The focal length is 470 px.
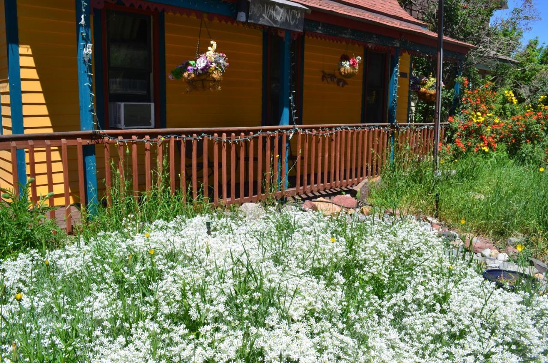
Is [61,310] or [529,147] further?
[529,147]

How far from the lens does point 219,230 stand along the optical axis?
4762mm

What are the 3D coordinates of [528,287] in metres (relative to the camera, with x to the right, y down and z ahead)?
(1.96, 0.82, 3.65)

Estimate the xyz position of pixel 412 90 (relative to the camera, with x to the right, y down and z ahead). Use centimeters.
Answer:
(391, -257, 1345)

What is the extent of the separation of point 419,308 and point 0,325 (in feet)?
9.18

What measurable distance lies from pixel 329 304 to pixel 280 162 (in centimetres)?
439

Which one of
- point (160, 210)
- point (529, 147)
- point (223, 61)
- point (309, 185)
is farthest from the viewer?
point (529, 147)

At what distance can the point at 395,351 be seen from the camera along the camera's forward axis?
2.86 meters

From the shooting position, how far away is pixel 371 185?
27.2ft

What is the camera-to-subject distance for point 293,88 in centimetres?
947

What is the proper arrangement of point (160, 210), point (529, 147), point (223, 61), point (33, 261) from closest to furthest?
point (33, 261) < point (160, 210) < point (223, 61) < point (529, 147)

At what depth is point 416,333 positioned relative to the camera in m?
3.10

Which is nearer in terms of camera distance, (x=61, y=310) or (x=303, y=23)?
(x=61, y=310)

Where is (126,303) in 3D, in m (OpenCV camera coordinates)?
(-1.00, 0.83, 3.22)

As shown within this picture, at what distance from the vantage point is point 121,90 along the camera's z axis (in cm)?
693

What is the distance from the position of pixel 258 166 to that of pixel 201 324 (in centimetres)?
397

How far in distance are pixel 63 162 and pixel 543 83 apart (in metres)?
18.8

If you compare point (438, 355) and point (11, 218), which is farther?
point (11, 218)

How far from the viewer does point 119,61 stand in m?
6.88

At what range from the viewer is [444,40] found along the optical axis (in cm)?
1087

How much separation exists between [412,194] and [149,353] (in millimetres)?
5689

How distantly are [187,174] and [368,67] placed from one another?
614 cm

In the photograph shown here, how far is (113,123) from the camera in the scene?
6.78 m
